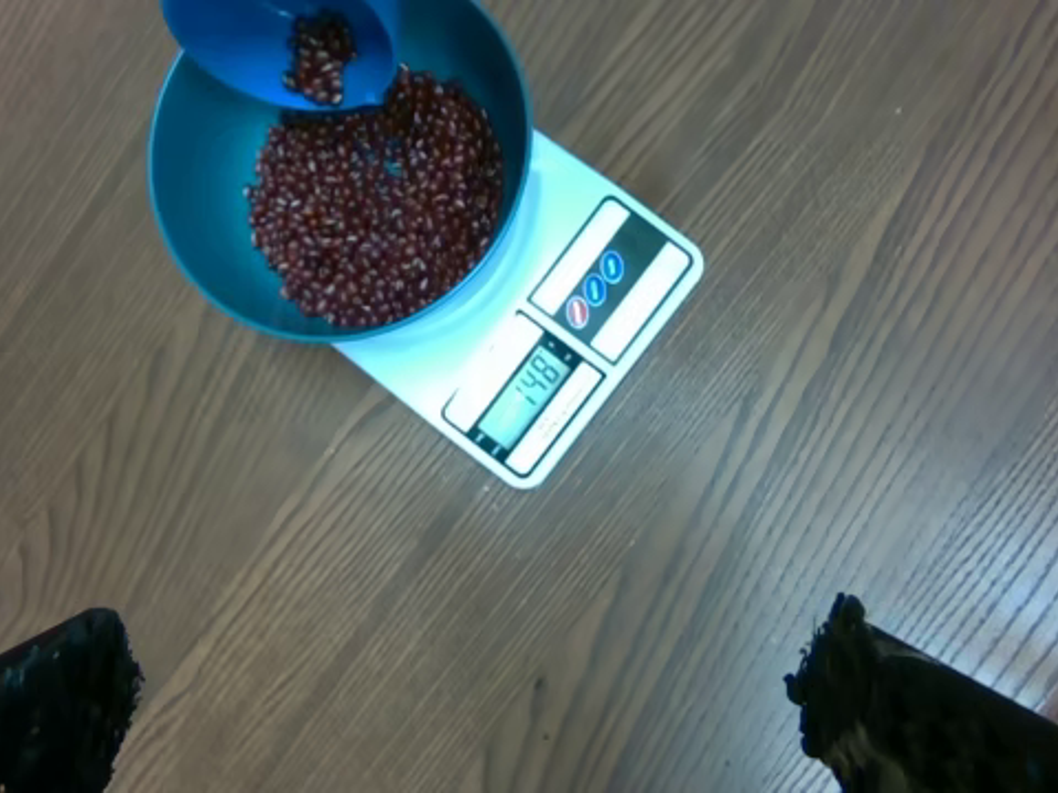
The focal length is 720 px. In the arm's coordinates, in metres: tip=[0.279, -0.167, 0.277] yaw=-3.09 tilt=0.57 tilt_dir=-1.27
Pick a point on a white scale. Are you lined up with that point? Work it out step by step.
White scale: pixel (508, 366)
Going straight down, the gripper lands at: (564, 512)
Gap right in the image ≈ -0.027 m
Gap up in the image ≈ 0.074 m
Image right, in the arm's axes = (cos(yaw), sin(yaw)) = (cos(-3.09), sin(-3.09)) = (-0.999, -0.052)
Image up, in the arm's axes = (-sin(yaw), cos(yaw)) = (0.052, -0.999)
Move = gap right × image right + gap up × image up = -0.027 × (-0.999, -0.052) + 0.074 × (0.052, -0.999) = (0.031, -0.073) m
Target = tip + move = (0.279, -0.167) + (0.031, -0.073) = (0.310, -0.240) m
Length of the move = √(0.031² + (-0.073)²) = 0.079 m
Lined up (within 0.02 m)? 0.079 ≥ 0.02, so no
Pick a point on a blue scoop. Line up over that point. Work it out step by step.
Blue scoop: pixel (232, 31)
Going straight down, the gripper lands at: (564, 512)
Gap right in the image ≈ -0.130 m
Gap up in the image ≈ 0.201 m
Image right, in the arm's axes = (cos(yaw), sin(yaw)) = (cos(-3.09), sin(-3.09)) = (-0.999, -0.052)
Image up, in the arm's axes = (-sin(yaw), cos(yaw)) = (0.052, -0.999)
Move = gap right × image right + gap up × image up = -0.130 × (-0.999, -0.052) + 0.201 × (0.052, -0.999) = (0.140, -0.194) m
Target = tip + move = (0.279, -0.167) + (0.140, -0.194) = (0.419, -0.361) m
Length of the move = √(0.140² + (-0.194)²) = 0.239 m
Lined up already (within 0.02 m)? 0.239 ≥ 0.02, so no
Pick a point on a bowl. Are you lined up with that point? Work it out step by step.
Bowl: pixel (212, 122)
Going straight down, the gripper lands at: (564, 512)
Gap right in the image ≈ -0.160 m
Gap up in the image ≈ 0.183 m
Image right, in the arm's axes = (cos(yaw), sin(yaw)) = (cos(-3.09), sin(-3.09)) = (-0.999, -0.052)
Image up, in the arm's axes = (-sin(yaw), cos(yaw)) = (0.052, -0.999)
Move = gap right × image right + gap up × image up = -0.160 × (-0.999, -0.052) + 0.183 × (0.052, -0.999) = (0.169, -0.174) m
Target = tip + move = (0.279, -0.167) + (0.169, -0.174) = (0.448, -0.341) m
Length of the move = √(0.169² + (-0.174)²) = 0.243 m
Lined up (within 0.02 m)? 0.243 ≥ 0.02, so no
